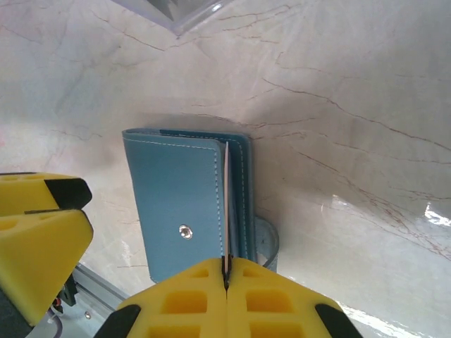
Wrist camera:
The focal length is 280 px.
For alignment with the holder @ column 180, row 215, is a rightward move of the end effector required? Return a boolean.
False
If we only count the gripper's forward direction, how far is the holder @ column 180, row 215 from the fingertips? Reply in plain English.
Moving straight along its axis, the tool tip reaches the level of the holder @ column 180, row 215 after 51 mm.
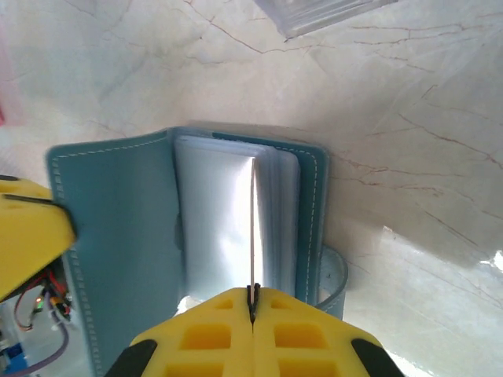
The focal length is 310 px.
For alignment with the pale sleeves @ column 214, row 224, is a rightward move of the end effector required? Return a boolean.
False
If we only count the gripper's forward direction, how far is the pale sleeves @ column 214, row 224 from the fingertips? Reply in plain English.
Moving straight along its axis, the tool tip reaches the level of the pale sleeves @ column 214, row 224 after 56 mm.
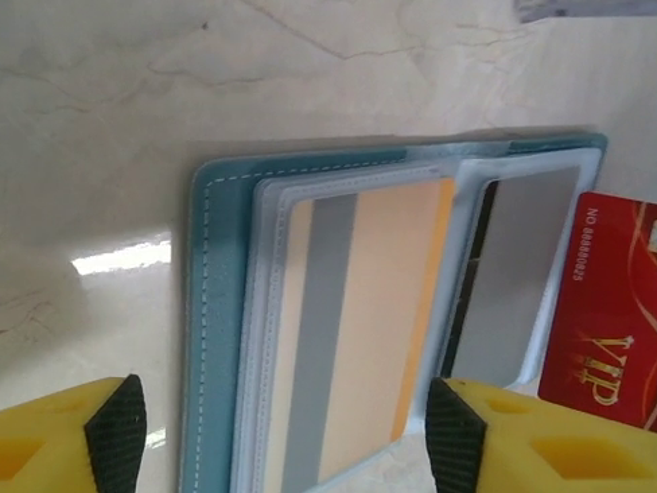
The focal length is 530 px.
For alignment with the gold credit card @ column 377, row 313, is a rightward move of the end effector required? Return a boolean.
True
If we only count the gripper's forward direction, how far is the gold credit card @ column 377, row 313 from the fingertips? Reply in plain English.
Moving straight along its axis, the tool tip reaches the level of the gold credit card @ column 377, row 313 after 43 mm.
